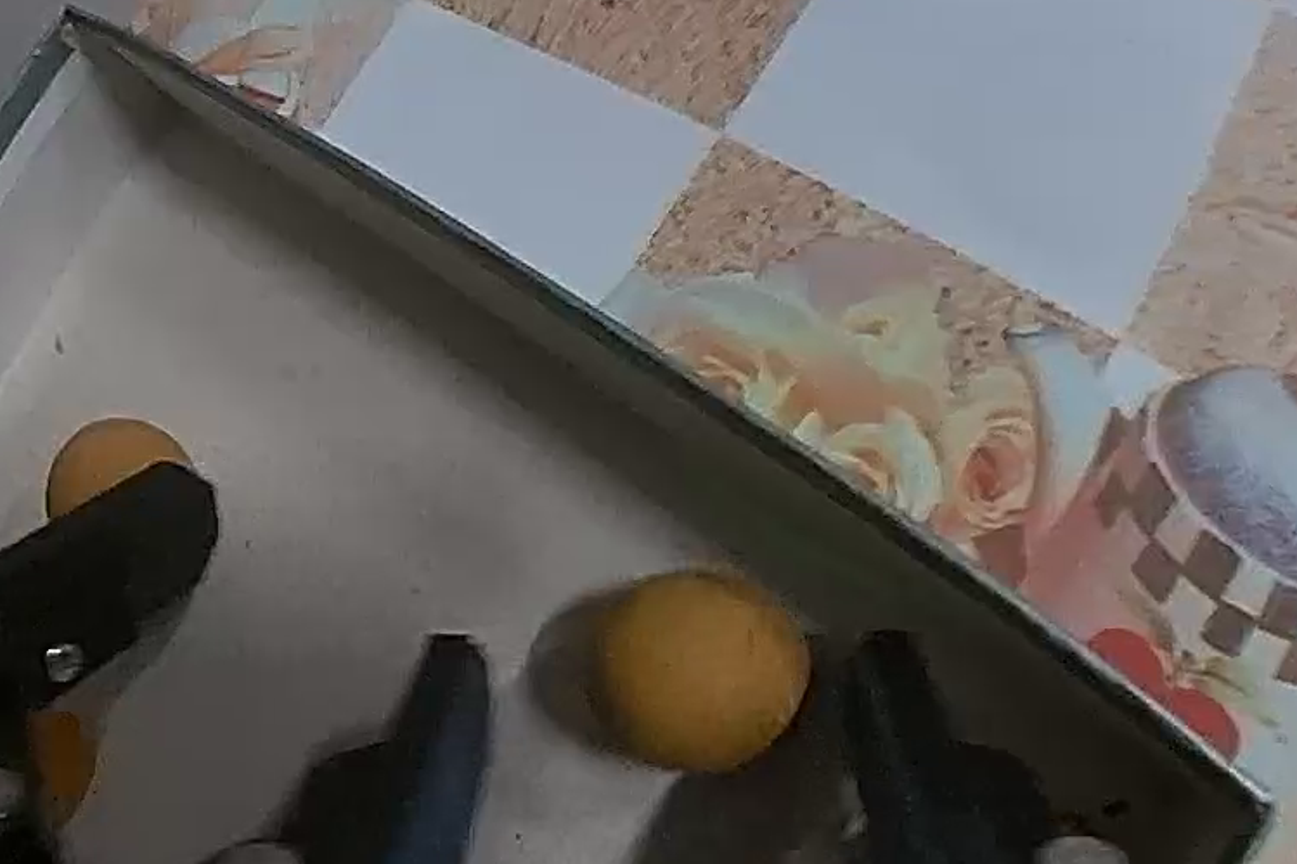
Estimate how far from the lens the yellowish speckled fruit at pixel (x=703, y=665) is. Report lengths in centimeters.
11.8 centimeters
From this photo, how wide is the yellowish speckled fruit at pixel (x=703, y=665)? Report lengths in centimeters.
2.5 centimeters
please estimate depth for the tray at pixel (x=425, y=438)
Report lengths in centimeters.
15.5 centimeters
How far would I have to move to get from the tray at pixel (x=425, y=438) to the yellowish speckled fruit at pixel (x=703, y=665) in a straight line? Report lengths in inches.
2.4 inches
